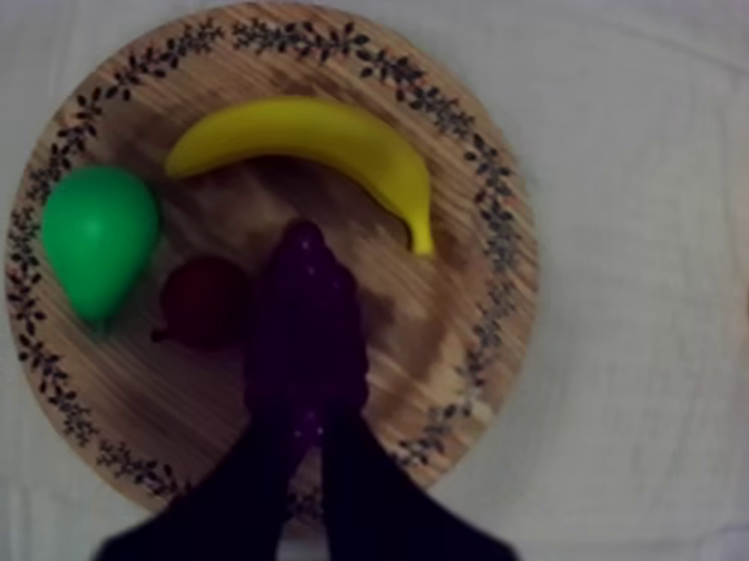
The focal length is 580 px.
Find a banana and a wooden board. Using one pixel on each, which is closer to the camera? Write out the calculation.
Banana: pixel (316, 129), depth ≈ 27.1 cm
Wooden board: pixel (138, 397), depth ≈ 31.7 cm
Compare the depths: 27.1 < 31.7
Closer: banana
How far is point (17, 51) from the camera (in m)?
0.308
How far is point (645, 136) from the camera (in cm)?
30.8
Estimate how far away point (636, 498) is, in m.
0.320
